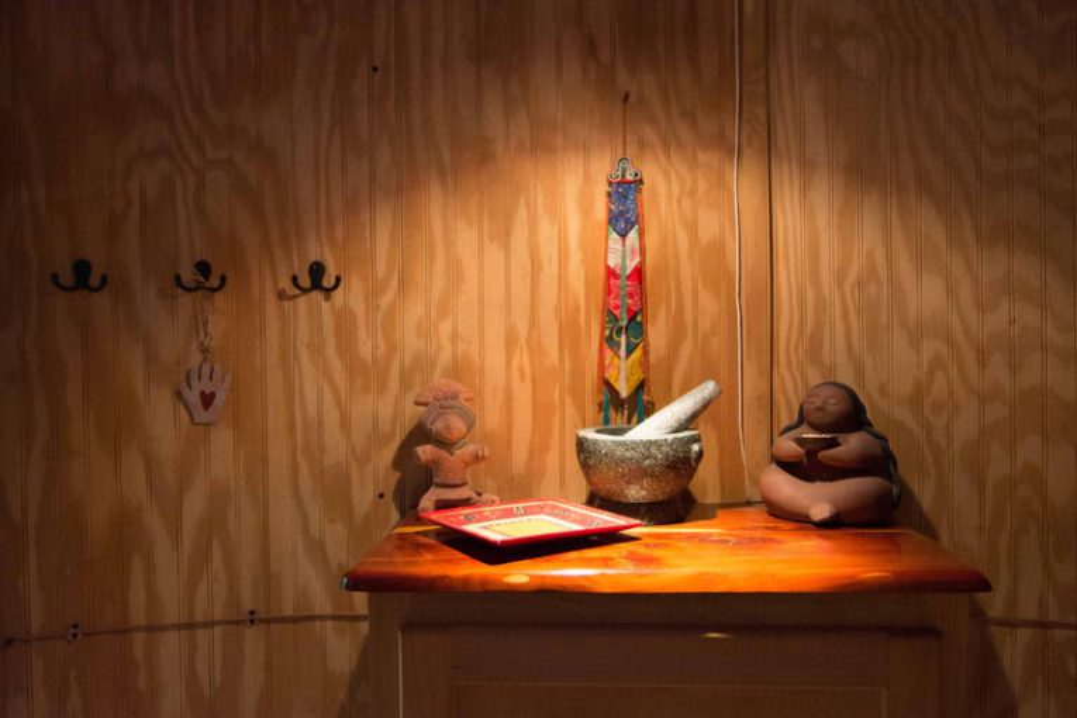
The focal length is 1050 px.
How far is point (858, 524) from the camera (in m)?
1.480
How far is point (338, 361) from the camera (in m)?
1.688
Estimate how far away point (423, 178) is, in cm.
168.1
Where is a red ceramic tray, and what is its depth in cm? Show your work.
Position in the image: (530, 521)
Edges: (420, 515), (639, 521)
Size in the image = sqrt((639 - 420)^2 + (521 - 515)^2) = 219 px
Actual size: about 30.3 cm
Distance from the camera = focal length * actual size / size in the image = 1050 * 30.3 / 219 = 145.3 cm
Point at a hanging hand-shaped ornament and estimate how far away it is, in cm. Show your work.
Position in the image: (204, 373)
Edges: (204, 423), (206, 294)
Size in the image = sqrt((206 - 204)^2 + (423 - 294)^2) = 129 px
Actual size: about 20.6 cm
Distance from the camera = focal length * actual size / size in the image = 1050 * 20.6 / 129 = 167.7 cm
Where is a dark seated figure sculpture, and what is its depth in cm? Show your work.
Position in the image: (831, 463)
Edges: (822, 383), (838, 524)
Size in the image = sqrt((838 - 822)^2 + (524 - 383)^2) = 142 px
Actual size: about 20.2 cm
Distance from the camera = focal length * actual size / size in the image = 1050 * 20.2 / 142 = 149.4 cm
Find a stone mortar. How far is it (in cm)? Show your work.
Position in the image: (637, 463)
Edges: (579, 461), (698, 465)
Size in the image = sqrt((698 - 579)^2 + (465 - 461)^2) = 119 px
Actual size: about 16.9 cm
Distance from the camera = focal length * actual size / size in the image = 1050 * 16.9 / 119 = 149.1 cm
